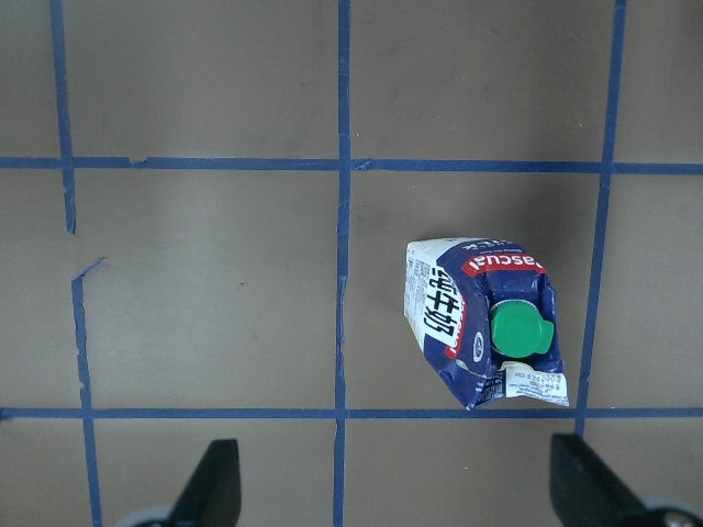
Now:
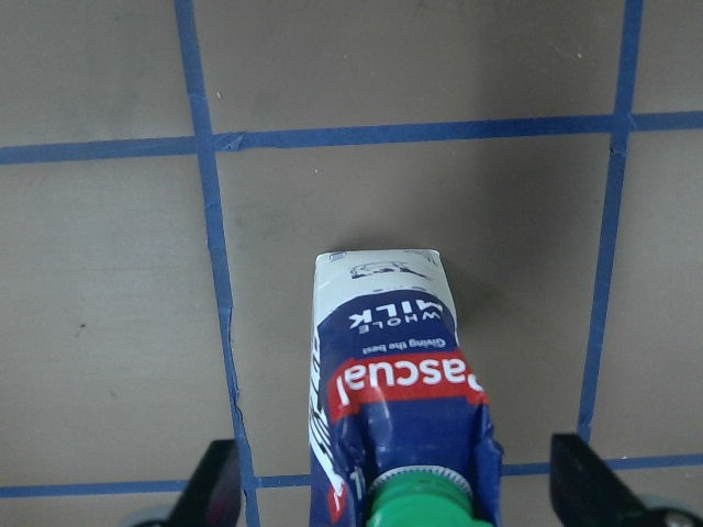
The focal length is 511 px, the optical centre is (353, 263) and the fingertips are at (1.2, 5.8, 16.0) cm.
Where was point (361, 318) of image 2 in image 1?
[471, 246]
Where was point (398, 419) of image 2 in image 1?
[503, 278]
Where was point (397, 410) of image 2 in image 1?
[502, 274]
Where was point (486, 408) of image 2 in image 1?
[545, 276]
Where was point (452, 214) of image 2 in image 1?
[497, 220]
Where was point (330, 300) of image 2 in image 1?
[439, 250]
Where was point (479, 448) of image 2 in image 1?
[543, 292]
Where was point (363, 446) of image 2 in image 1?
[486, 289]
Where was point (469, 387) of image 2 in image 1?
[537, 266]
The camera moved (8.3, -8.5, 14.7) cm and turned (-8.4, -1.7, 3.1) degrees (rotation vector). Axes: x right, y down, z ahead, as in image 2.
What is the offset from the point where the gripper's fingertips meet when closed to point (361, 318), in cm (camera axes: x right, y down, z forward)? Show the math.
Same point in image 1: (471, 246)
Lens distortion: small
With the camera's turn undone = (471, 246) rotated by (8.4, 1.7, -3.1) degrees = (486, 163)
Parallax in y = 163 − 318 = -155 px
Pixels from centre = 163 − 263 = -100 px
Depth = (focal length × move down − pixels from centre × move ahead) / parallax = (511 × (-8.5) − (-100) × 14.7) / (-155) = (-4343.5 − (-1470)) / (-155) = -2873.5 / (-155) = 18.5 cm
Right of the camera = (x − centre x) × depth / focal length = (361 − 353) × 18.5 / 511 = 0.3 cm
Down from the camera = (y − centre y) × depth / focal length = (318 − 263) × 18.5 / 511 = 2.0 cm
Offset = (right, down, depth) − fingertips = (0.3, 2.0, 18.5) − (1.2, 5.8, 16.0) = (-0.9, -3.8, 2.5) cm
Is that point where the fingertips would close? no
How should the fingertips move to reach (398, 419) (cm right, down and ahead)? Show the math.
Same point in image 1: (503, 278)
Lens distortion: small
With the camera's turn undone = (503, 278) rotated by (8.4, 1.7, -3.1) degrees = (519, 194)
Parallax in y = 194 − 419 = -225 px
Pixels from centre = 194 − 263 = -69 px
Depth = (focal length × move down − pixels from centre × move ahead) / parallax = (511 × (-8.5) − (-69) × 14.7) / (-225) = (-4343.5 − (-1014.3)) / (-225) = -3329.2 / (-225) = 14.8 cm
Right of the camera = (x − centre x) × depth / focal length = (398 − 353) × 14.8 / 511 = 1.3 cm
Down from the camera = (y − centre y) × depth / focal length = (419 − 263) × 14.8 / 511 = 4.5 cm
Offset = (right, down, depth) − fingertips = (1.3, 4.5, 14.8) − (1.2, 5.8, 16.0) = (0.1, -1.3, -1.2) cm
Is that point where the fingertips would close? maybe
